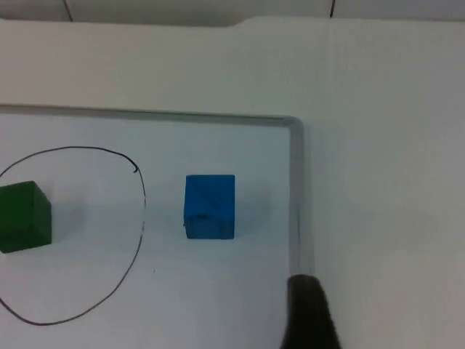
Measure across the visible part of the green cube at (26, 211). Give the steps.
Real size: about 6.8 cm
Edges: (26, 181), (26, 249)
Size in the image = 249 - 181 = 68 px
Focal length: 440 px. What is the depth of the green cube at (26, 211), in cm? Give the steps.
Depth = focal length * real size / size in the image = 440 * 6.8 / 68 = 44.0 cm
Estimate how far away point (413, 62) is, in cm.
59.7
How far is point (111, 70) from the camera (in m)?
0.597
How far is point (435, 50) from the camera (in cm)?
60.9
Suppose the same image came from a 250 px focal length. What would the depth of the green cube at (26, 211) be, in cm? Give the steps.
Depth = focal length * real size / size in the image = 250 * 6.8 / 68 = 25.0 cm
